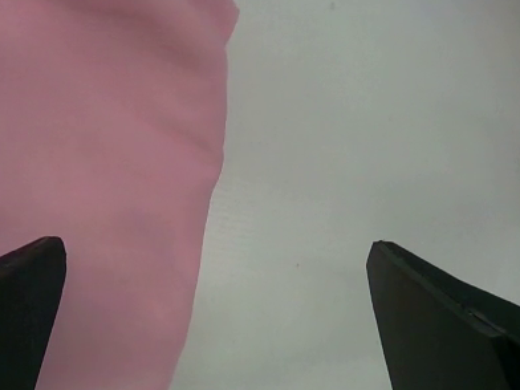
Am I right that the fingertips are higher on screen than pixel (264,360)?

yes

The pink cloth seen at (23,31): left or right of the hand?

left

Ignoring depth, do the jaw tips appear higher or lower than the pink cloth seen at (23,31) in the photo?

lower

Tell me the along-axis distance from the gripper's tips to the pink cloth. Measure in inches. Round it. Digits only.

4

